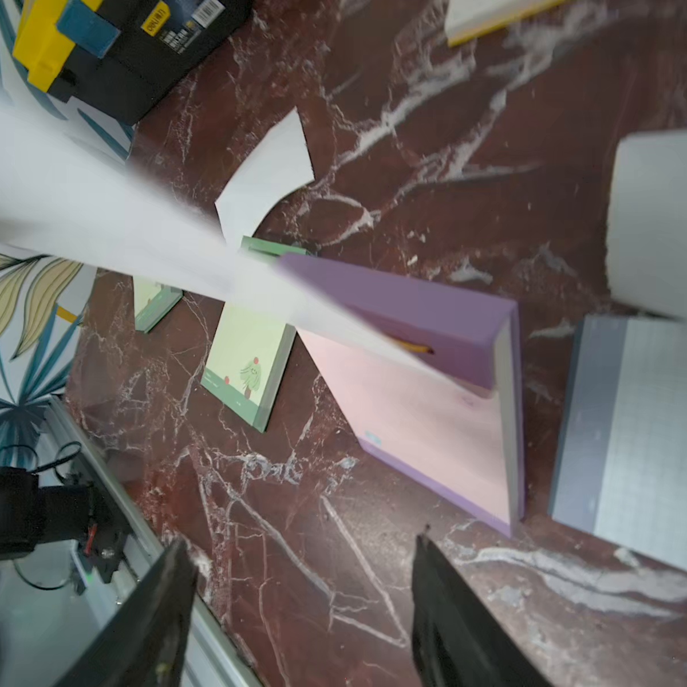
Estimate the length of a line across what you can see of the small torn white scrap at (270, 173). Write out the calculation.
Real size ≈ 12.0 cm
Edges: (219, 220), (306, 141)
Apparent size = √((306 − 219)² + (220 − 141)²) = 118 px
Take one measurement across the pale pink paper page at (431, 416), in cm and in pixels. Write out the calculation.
Real size ≈ 9.4 cm
Edges: (305, 344), (504, 459)
Apparent size = √((504 − 305)² + (459 − 344)²) = 230 px
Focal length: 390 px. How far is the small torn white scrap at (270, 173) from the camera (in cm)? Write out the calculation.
Distance from the camera = focal length × real size / apparent size = 390 × 12.0 / 118 = 39.7 cm
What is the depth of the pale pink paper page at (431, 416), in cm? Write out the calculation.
Distance from the camera = focal length × real size / apparent size = 390 × 9.4 / 230 = 15.9 cm
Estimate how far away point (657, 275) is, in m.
0.165
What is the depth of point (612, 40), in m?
0.207
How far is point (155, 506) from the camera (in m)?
0.431
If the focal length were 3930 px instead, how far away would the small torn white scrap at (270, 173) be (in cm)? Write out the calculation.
Distance from the camera = focal length × real size / apparent size = 3930 × 12.0 / 118 = 399.7 cm
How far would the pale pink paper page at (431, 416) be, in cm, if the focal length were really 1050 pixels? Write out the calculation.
Distance from the camera = focal length × real size / apparent size = 1050 × 9.4 / 230 = 42.9 cm
